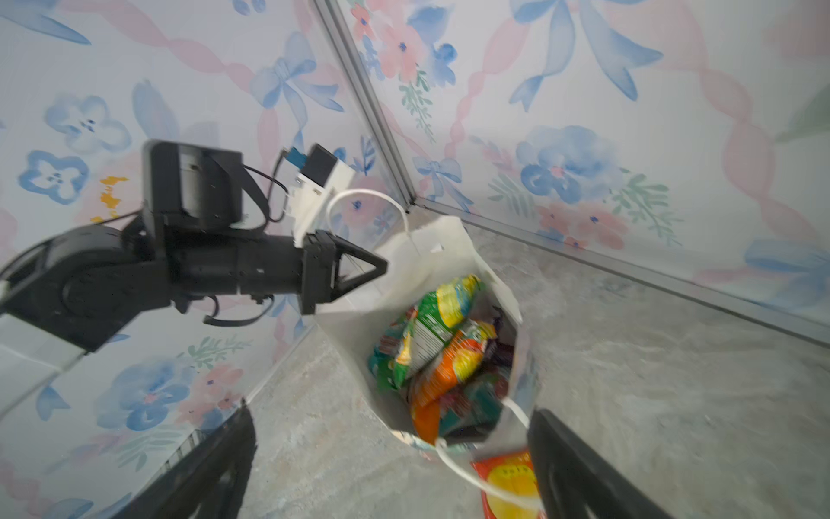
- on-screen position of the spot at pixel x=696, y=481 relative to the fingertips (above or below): below
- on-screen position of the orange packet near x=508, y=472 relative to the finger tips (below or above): below
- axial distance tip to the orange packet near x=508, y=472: 155 mm
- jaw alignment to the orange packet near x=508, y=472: right 152 mm, down 309 mm
